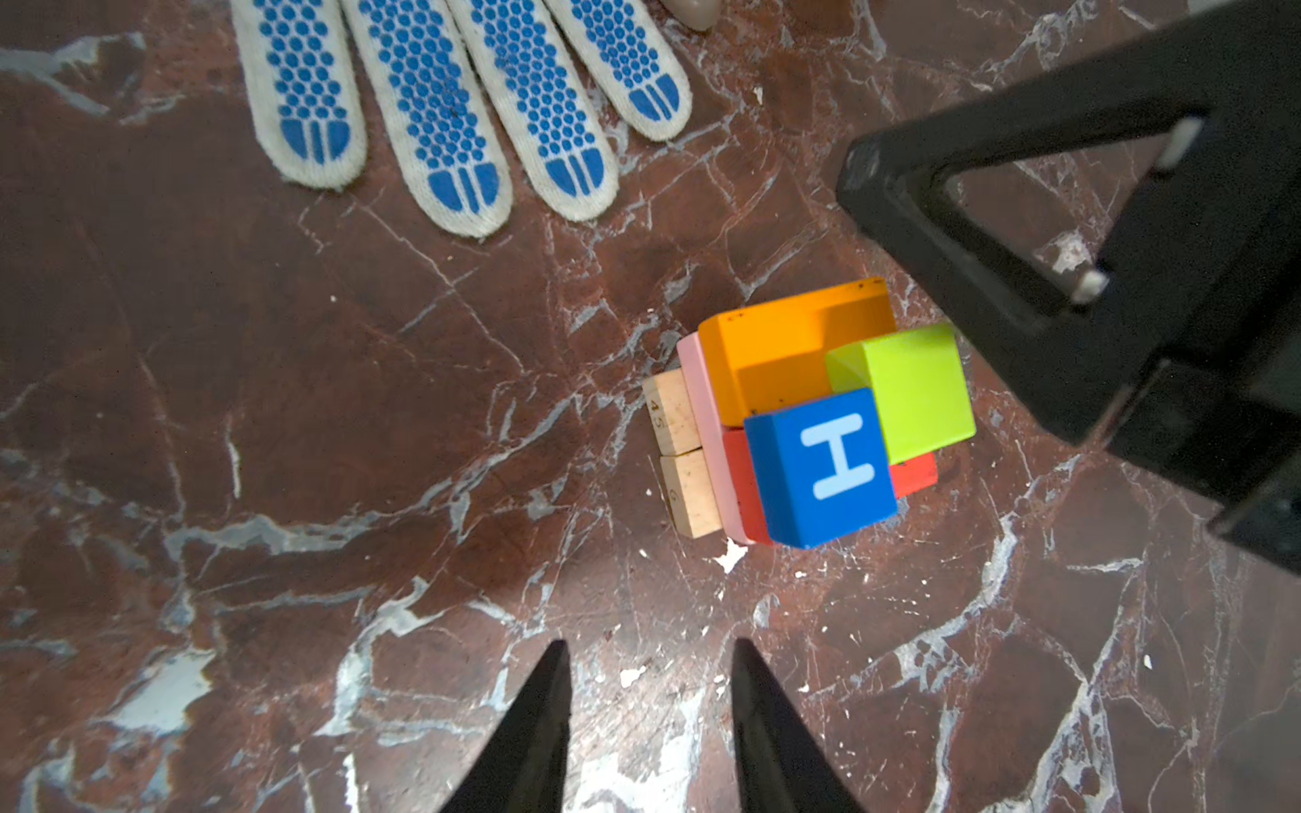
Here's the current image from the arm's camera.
Query: Looking at the blue block located at (815, 444), how wide is it? No need to be exact.
Result: ~3 cm
Query: how far the orange block located at (766, 345) from the blue-dotted glove located at (408, 35)
No need to be exact.
Result: ~13 cm
Query: Depth to the blue-dotted glove, please. No need to be exact.
Result: ~13 cm
Query: Order the blue block located at (815, 444) and the pink block located at (711, 430) by distance to the camera: which is closest?
Result: the blue block
Query: What's the camera depth reading for the orange block located at (766, 345)? No need to be exact.
Result: ~12 cm
